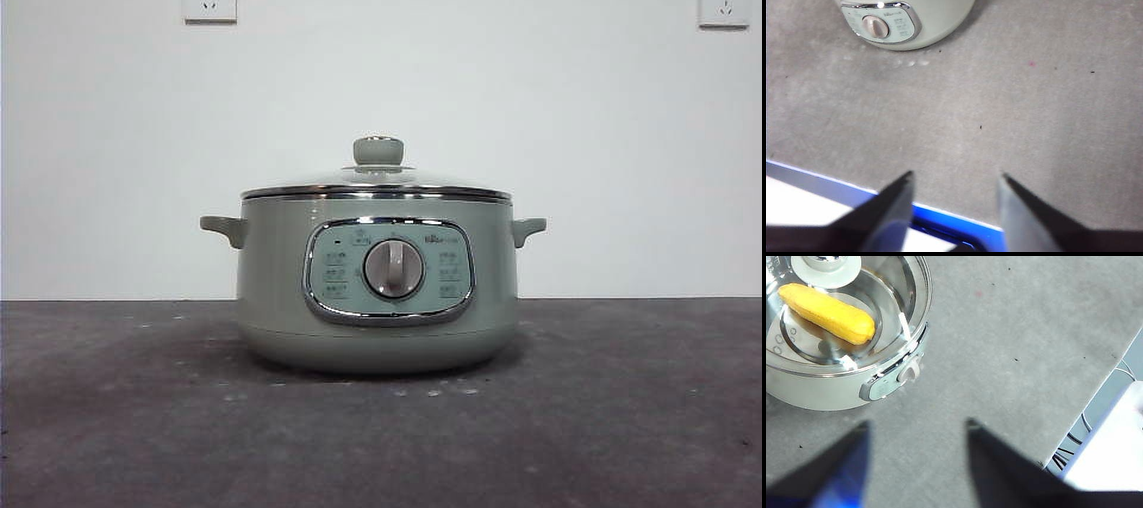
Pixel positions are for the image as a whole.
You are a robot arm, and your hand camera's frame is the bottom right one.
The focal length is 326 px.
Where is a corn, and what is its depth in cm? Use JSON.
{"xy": [828, 312], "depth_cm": 39.9}
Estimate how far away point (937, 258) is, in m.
0.59
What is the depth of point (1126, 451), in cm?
50.4
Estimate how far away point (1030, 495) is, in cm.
7.6
